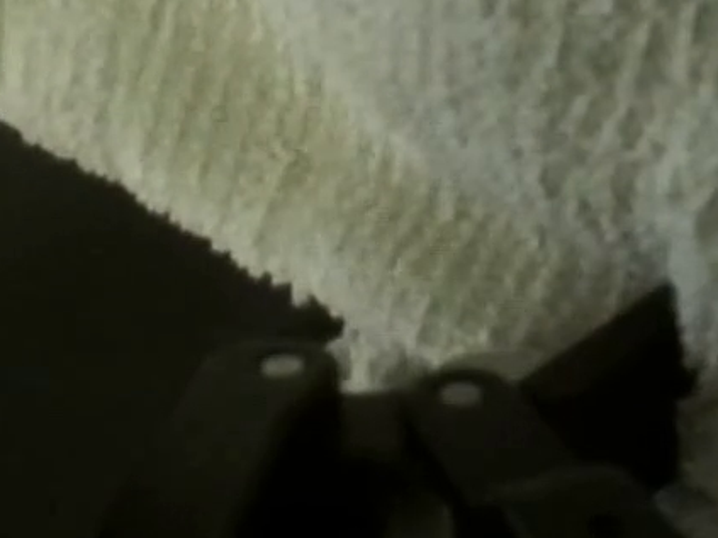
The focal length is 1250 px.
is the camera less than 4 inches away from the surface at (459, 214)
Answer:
No.
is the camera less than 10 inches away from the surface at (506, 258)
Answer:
Yes.
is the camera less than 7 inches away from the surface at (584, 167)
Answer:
Yes.
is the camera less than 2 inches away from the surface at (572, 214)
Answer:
No.
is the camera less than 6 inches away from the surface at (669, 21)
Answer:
Yes.
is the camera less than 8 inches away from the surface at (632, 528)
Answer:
Yes.
